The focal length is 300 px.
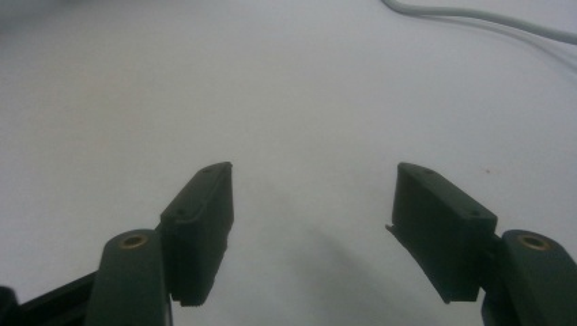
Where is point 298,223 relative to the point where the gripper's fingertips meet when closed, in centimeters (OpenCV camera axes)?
(-0.3, 2.4, 3.8)

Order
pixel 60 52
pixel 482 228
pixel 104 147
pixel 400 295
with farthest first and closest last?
pixel 60 52
pixel 104 147
pixel 400 295
pixel 482 228

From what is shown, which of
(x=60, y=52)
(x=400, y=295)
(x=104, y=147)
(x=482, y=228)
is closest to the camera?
(x=482, y=228)

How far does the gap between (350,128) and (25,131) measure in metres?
0.208

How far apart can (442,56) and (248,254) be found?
21.3cm

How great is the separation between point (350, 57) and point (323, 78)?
0.034m

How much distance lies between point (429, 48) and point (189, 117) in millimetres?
197

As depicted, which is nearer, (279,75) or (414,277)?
(414,277)

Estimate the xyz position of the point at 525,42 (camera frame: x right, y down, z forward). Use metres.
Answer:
(0.200, -0.101, 0.246)

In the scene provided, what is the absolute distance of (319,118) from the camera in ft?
0.634

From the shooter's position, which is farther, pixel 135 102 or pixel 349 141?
pixel 135 102

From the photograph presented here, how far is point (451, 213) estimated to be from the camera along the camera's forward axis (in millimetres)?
73

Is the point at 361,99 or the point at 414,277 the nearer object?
the point at 414,277

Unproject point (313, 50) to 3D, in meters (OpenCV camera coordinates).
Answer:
(0.021, -0.090, 0.237)

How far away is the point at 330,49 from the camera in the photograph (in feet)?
0.782

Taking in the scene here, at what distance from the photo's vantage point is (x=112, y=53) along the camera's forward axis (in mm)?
235

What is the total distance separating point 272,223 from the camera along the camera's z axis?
15.0 cm

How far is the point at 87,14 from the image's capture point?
27.0 centimetres

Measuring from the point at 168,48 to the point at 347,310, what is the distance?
0.229 metres

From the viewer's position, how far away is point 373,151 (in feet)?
0.581

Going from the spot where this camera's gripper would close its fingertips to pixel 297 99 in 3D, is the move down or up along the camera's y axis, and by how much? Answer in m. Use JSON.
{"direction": "up", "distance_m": 0.050}

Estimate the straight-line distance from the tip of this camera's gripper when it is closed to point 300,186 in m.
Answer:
0.051

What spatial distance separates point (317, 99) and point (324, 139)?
0.117 feet

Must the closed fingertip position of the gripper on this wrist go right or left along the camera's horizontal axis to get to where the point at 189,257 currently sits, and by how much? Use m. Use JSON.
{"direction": "left", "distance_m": 0.032}

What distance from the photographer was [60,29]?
0.256m

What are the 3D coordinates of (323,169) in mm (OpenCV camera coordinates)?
(20, 4, 170)

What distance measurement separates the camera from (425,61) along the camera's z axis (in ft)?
0.755
